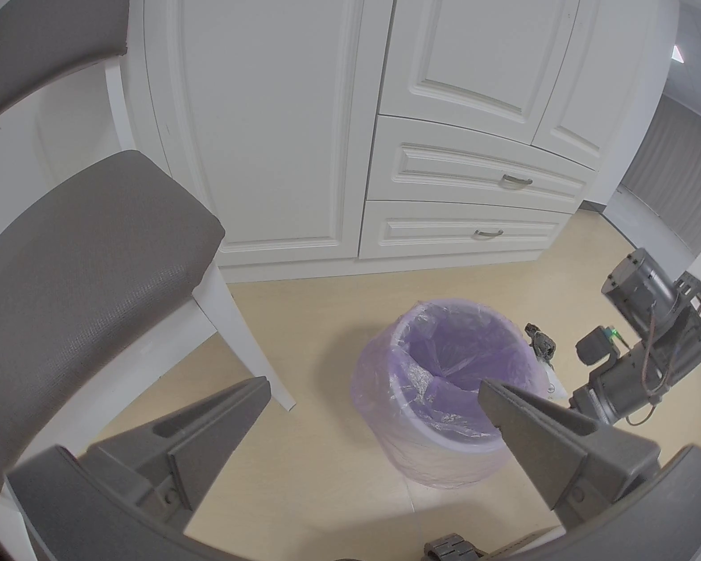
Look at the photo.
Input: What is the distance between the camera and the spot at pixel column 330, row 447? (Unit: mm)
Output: 401 mm
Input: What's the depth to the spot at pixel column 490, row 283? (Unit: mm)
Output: 710 mm
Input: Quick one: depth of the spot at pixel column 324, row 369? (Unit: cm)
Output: 51.0 cm
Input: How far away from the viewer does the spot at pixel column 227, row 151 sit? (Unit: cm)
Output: 36.4 cm
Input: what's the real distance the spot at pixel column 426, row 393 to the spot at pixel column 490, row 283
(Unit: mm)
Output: 615 mm
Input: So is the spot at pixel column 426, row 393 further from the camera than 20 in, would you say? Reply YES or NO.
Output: NO
